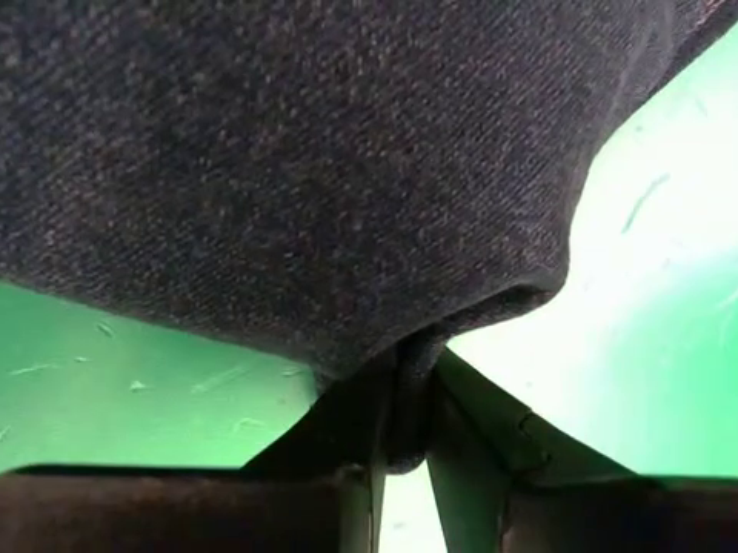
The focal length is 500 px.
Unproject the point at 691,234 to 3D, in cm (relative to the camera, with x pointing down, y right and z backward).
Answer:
(-1.1, 8.7, -13.9)

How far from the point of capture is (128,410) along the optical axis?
0.325ft

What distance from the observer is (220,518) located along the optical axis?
3.5cm

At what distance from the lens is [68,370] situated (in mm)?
92

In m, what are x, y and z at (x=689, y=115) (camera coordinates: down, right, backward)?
(-0.039, 0.077, -0.124)

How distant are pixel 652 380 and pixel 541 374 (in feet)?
0.145

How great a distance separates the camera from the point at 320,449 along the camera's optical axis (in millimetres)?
62

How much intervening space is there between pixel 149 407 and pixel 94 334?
0.065 ft

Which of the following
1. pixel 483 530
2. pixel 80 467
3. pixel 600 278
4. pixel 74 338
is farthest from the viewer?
pixel 600 278

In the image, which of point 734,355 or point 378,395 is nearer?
point 378,395

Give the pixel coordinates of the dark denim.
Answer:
[279,171]

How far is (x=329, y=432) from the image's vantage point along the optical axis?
0.216 feet

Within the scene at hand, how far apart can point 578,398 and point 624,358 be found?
1.8 cm

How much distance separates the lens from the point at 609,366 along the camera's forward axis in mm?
147

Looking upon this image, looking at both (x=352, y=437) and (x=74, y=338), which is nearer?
(x=352, y=437)

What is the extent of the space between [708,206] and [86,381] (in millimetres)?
157

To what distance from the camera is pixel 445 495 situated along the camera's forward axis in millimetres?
83

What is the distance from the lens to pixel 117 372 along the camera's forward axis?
0.314ft
